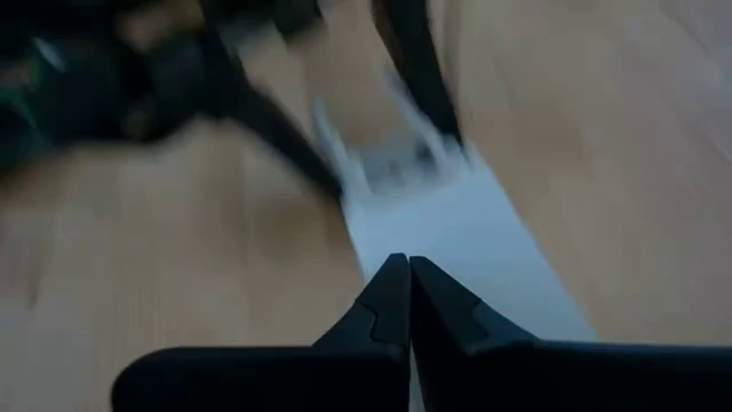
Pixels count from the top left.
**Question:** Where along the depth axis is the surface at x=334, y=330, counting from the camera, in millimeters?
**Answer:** 65 mm

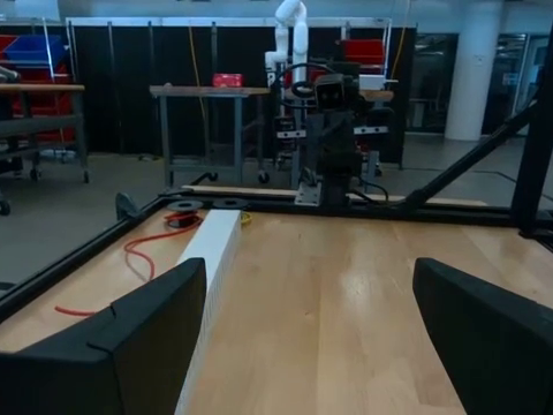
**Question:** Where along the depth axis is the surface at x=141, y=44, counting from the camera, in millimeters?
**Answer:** 4313 mm

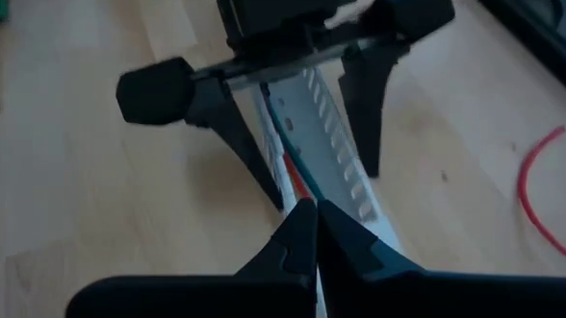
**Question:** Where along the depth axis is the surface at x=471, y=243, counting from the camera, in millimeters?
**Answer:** 220 mm

